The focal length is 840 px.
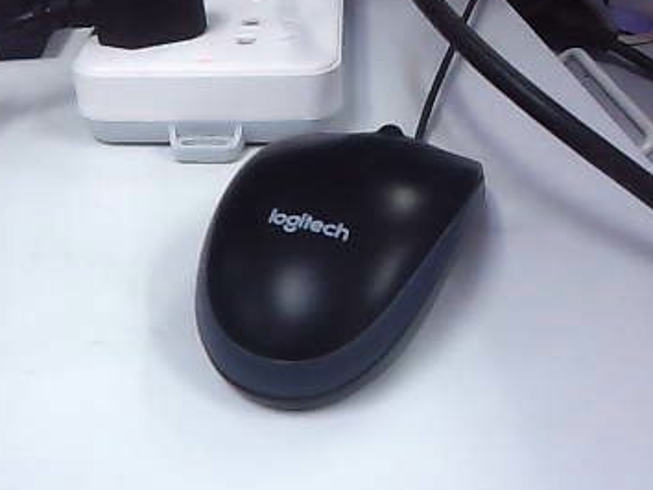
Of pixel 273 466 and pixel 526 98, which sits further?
pixel 526 98

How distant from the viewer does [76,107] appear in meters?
0.314

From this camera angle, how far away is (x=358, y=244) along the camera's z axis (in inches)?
7.85

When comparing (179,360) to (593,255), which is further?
(593,255)

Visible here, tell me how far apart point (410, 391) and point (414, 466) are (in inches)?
0.88

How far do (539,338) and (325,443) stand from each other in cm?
6.6

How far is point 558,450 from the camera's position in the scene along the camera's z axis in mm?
191

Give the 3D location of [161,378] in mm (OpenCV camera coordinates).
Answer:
(-41, 33, 203)

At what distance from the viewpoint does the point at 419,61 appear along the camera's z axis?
13.82 inches

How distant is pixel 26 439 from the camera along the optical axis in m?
0.186

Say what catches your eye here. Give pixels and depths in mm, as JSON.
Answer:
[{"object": "black mouse", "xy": [344, 269], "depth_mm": 195}, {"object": "white power strip", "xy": [214, 35], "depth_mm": 295}]

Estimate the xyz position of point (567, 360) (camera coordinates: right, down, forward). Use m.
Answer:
(0.059, 0.029, 0.214)

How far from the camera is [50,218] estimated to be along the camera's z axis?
255mm

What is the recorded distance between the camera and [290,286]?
0.191m

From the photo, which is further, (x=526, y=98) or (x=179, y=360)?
(x=526, y=98)

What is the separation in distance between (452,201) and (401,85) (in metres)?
0.124

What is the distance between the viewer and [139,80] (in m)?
0.275
